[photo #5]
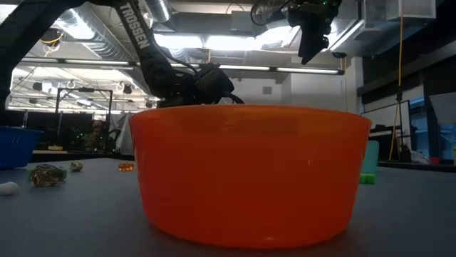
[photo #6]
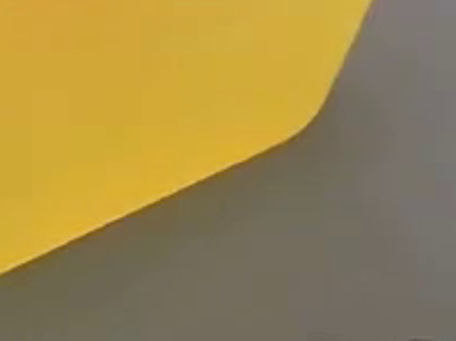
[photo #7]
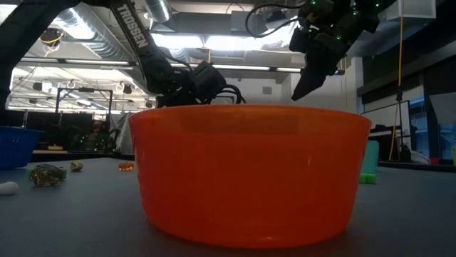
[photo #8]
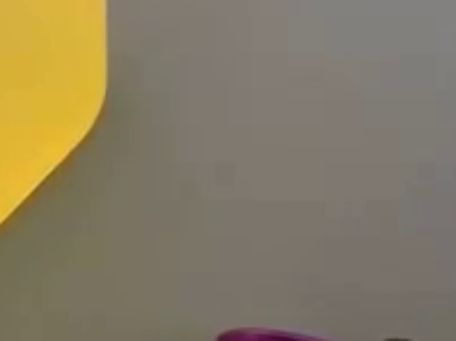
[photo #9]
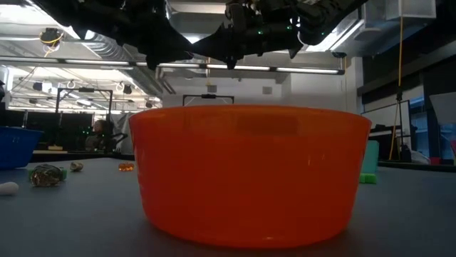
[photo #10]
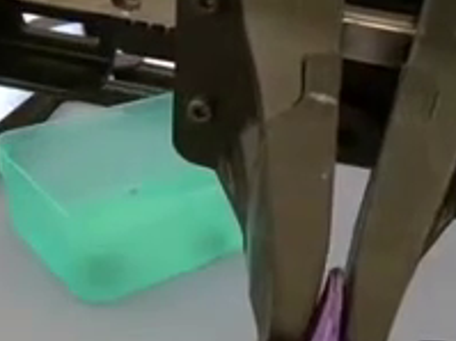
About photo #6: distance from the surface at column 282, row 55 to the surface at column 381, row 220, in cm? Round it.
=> 3
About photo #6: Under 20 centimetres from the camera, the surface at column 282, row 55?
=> yep
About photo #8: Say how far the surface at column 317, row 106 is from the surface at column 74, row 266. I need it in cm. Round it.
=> 5
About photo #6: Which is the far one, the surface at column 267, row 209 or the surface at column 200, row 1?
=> surface at column 267, row 209
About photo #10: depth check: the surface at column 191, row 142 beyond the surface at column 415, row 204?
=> yep
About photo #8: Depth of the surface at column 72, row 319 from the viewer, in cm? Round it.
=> 11
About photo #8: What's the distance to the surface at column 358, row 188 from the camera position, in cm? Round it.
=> 12
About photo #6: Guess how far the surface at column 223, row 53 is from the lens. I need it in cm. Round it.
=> 9
